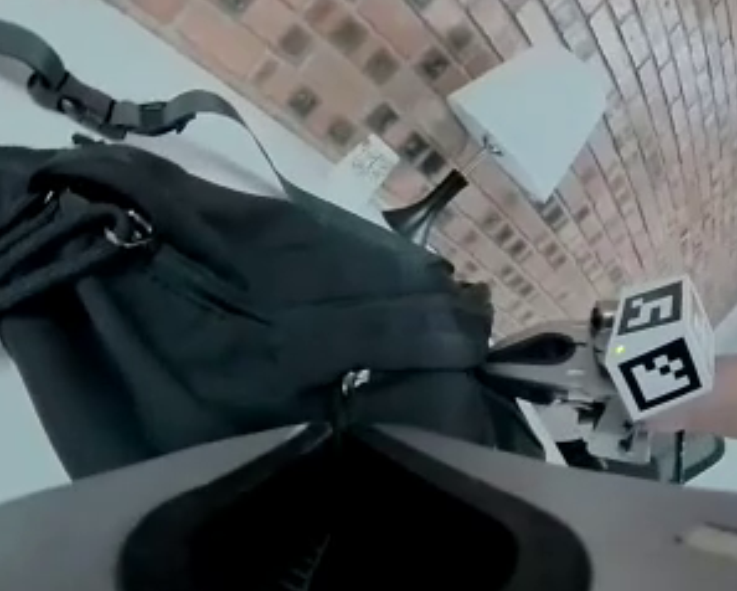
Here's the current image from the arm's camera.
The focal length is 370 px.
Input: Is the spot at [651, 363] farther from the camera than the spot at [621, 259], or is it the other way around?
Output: The spot at [621, 259]
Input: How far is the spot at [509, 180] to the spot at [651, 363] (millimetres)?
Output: About 582 millimetres
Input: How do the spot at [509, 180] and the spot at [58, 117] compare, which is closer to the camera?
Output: The spot at [58, 117]
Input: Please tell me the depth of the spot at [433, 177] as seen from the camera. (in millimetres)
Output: About 678 millimetres
